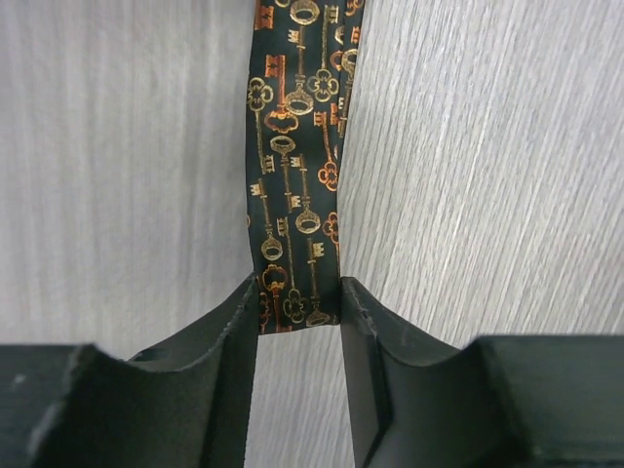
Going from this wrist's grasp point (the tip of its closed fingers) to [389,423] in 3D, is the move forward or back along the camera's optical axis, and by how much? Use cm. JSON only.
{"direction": "back", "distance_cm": 8.1}

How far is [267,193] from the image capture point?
14.0 cm

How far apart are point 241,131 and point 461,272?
0.120 meters

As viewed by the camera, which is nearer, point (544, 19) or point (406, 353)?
point (406, 353)

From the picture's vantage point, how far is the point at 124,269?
7.57 inches

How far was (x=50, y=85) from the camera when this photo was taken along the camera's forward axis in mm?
168

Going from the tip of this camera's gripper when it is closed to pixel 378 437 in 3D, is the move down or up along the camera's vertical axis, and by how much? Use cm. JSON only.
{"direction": "down", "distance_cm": 2.2}

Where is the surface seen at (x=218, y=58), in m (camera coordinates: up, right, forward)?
(0.075, -0.040, 0.160)

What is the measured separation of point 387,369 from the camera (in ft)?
0.227

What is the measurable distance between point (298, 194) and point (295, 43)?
0.184 ft

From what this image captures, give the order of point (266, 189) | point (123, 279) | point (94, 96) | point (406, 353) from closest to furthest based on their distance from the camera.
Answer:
1. point (406, 353)
2. point (266, 189)
3. point (94, 96)
4. point (123, 279)

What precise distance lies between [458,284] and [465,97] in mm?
84

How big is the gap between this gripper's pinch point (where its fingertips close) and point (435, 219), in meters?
0.069

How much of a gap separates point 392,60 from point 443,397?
14.2 centimetres

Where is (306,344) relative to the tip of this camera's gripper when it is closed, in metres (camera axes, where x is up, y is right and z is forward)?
(-0.038, 0.000, 0.048)

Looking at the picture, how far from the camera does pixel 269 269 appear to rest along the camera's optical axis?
0.141m

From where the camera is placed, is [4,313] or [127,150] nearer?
[127,150]

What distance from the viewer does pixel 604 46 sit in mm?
149

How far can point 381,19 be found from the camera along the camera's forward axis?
15.1 cm

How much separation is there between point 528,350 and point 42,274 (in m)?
0.228

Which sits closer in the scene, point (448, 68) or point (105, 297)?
point (448, 68)

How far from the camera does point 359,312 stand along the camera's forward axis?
0.105 m

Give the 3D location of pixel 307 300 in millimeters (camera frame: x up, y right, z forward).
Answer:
(-24, -2, 143)

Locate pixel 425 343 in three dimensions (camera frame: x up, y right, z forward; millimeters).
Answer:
(-23, 24, 82)

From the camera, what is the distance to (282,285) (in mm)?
141

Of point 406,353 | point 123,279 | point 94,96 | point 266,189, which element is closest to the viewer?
point 406,353

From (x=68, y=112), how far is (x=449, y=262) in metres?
0.188
